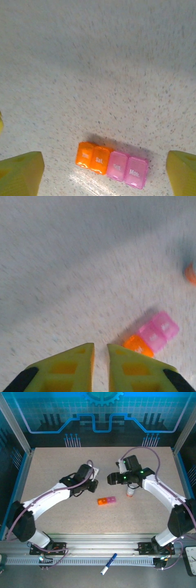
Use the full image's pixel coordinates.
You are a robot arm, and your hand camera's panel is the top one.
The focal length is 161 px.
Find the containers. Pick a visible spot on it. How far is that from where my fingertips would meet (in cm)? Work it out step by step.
Where the fingertips would meet: at (104, 159), depth ≈ 9.3 cm
Containers: at (112, 163), depth ≈ 24.2 cm
Ahead = object depth - fingertip depth = 24.2 - 9.3 = 14.9 cm
Right of the fingertips ≈ 1.4 cm
Down from the fingertips ≈ 6.3 cm
Straight-line distance = sqrt(ahead^2 + right^2 + down^2) = sqrt(14.9^2 + 1.4^2 + 6.3^2) = 16.2 cm
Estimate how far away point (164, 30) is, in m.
0.264
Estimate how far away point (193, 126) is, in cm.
22.7
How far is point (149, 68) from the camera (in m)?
0.264
